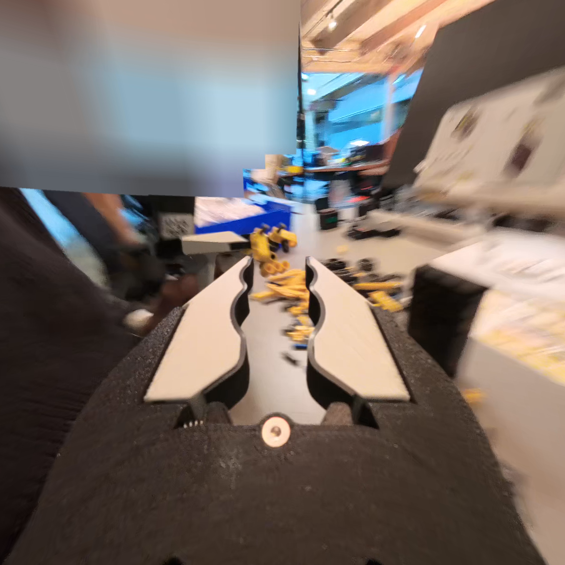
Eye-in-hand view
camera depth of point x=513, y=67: 333 millimetres
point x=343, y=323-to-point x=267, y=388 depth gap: 164 millimetres
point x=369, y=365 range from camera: 72 millimetres
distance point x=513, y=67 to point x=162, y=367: 554 millimetres
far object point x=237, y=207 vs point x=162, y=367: point x=237, y=207
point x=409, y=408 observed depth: 61 millimetres
